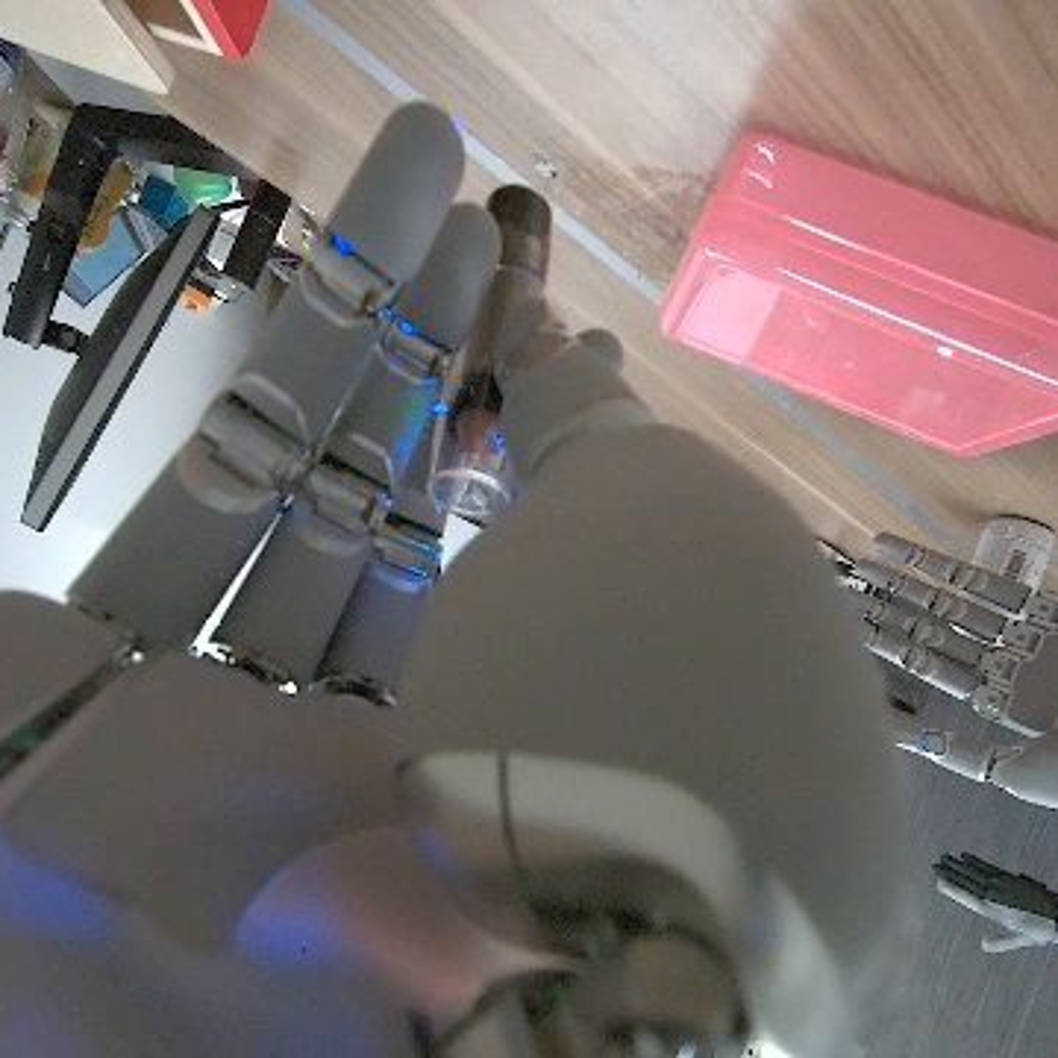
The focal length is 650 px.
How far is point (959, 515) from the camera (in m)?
0.62
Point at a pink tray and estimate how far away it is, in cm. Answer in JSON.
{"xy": [968, 333], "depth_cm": 28.8}
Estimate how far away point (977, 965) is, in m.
1.67
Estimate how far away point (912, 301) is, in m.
0.29
